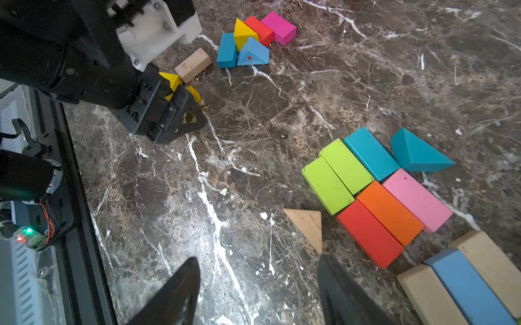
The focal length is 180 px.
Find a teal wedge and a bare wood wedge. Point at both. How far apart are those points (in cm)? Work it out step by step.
Teal wedge: pixel (417, 153), depth ~ 19.2 cm
Bare wood wedge: pixel (307, 228), depth ~ 19.0 cm
Offset across the image ~ 13.7 cm
Depth offset = 19.2 - 19.0 = 0.2 cm
Straight-line distance = sqrt(offset across the image**2 + depth offset**2) = sqrt(13.7**2 + 0.2**2) = 13.7 cm
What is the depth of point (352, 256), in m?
0.200
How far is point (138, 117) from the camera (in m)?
0.195
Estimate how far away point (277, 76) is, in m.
0.293
